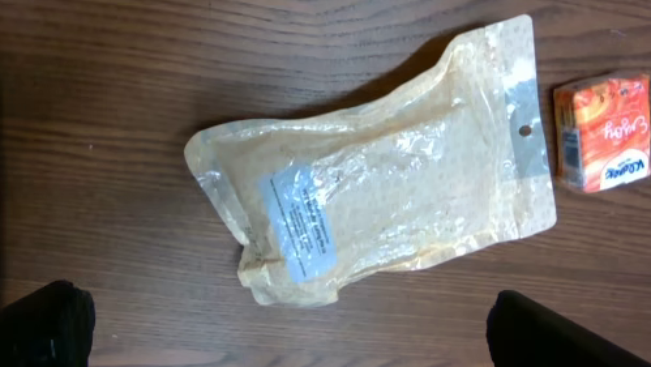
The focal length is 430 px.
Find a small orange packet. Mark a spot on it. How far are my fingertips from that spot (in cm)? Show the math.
Where the fingertips would meet: at (281, 307), depth ~ 9.5 cm
Small orange packet: at (602, 103), depth ~ 28.0 cm
Forward = object depth - fingertip depth = 28.0 - 9.5 = 18.5 cm
Right of the fingertips ~ 21.2 cm
Down from the fingertips ~ -7.0 cm
Total distance = sqrt(forward**2 + right**2 + down**2) = sqrt(18.5**2 + 21.2**2 + (-7.0)**2) = 29.0 cm
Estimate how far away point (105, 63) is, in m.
0.262
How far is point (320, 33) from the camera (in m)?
0.273
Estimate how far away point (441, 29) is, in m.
0.282
